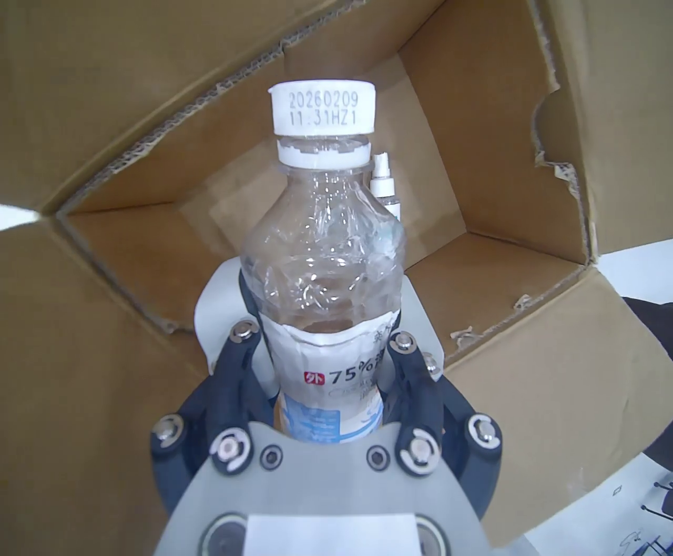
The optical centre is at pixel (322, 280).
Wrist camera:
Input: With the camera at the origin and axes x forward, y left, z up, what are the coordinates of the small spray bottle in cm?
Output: (20.4, -4.5, 7.7)
